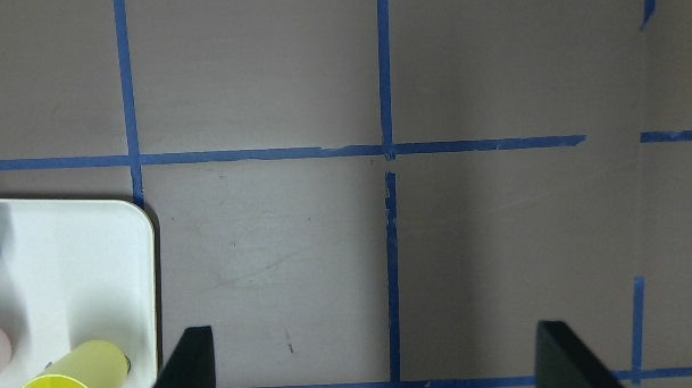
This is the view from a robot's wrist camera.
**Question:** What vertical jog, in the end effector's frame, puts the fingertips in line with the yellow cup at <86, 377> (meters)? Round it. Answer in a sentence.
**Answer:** The gripper-frame vertical offset from the gripper line to the yellow cup at <86, 377> comes out to 0.17 m down.

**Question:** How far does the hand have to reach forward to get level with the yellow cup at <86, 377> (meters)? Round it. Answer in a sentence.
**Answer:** The axial distance from the jaws to the yellow cup at <86, 377> is 0.27 m.

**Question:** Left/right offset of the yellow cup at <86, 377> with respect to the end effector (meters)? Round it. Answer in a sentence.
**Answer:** The lateral move that lines the hand up with the yellow cup at <86, 377> is 0.22 m left.

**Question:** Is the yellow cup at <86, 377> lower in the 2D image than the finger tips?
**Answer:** Yes.

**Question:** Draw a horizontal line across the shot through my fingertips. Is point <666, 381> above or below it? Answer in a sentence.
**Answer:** In the shot, point <666, 381> is below the fingertips.

